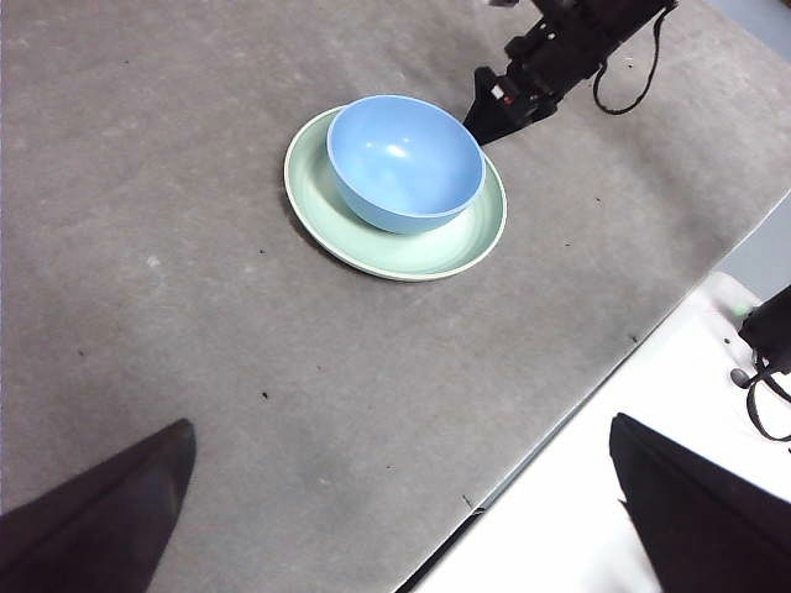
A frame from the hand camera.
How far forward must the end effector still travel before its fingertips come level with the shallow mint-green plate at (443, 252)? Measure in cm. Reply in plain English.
Depth-wise, along the approach, the shallow mint-green plate at (443, 252) lies in front of the fingers by 36.8 centimetres.
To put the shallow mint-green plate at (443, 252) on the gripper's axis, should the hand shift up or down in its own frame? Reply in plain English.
In gripper coordinates, the vertical direction toward the shallow mint-green plate at (443, 252) is down.
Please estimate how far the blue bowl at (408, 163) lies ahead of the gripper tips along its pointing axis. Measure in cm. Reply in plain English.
In the pointing direction, the distance still to close between the jaws and the blue bowl at (408, 163) is 43.6 centimetres.
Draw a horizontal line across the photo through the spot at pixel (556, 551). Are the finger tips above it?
Yes.
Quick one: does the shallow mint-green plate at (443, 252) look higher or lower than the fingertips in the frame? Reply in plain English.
The shallow mint-green plate at (443, 252) is higher in the frame.
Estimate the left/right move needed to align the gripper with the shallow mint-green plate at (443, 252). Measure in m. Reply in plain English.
The arm's lateral step to align the jaws with the shallow mint-green plate at (443, 252) is 0.032 metres to the right.
